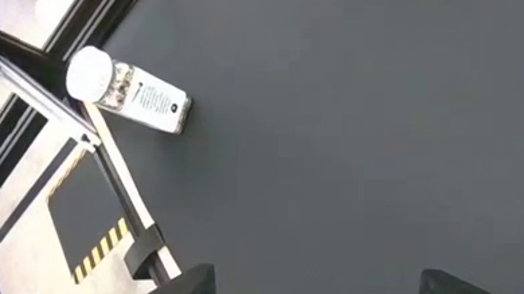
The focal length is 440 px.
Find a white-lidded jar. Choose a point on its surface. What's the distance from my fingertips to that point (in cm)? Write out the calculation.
Where the fingertips would meet: at (321, 282), depth ~ 10.9 cm
White-lidded jar: at (109, 83), depth ~ 35.8 cm
Forward = object depth - fingertip depth = 35.8 - 10.9 = 24.9 cm
Right of the fingertips ~ -15.1 cm
Down from the fingertips ~ -12.1 cm
Straight-line distance = sqrt(forward**2 + right**2 + down**2) = sqrt(24.9**2 + (-15.1)**2 + (-12.1)**2) = 31.5 cm
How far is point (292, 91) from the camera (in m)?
0.376
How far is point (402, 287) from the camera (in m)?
0.306
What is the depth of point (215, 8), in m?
0.437
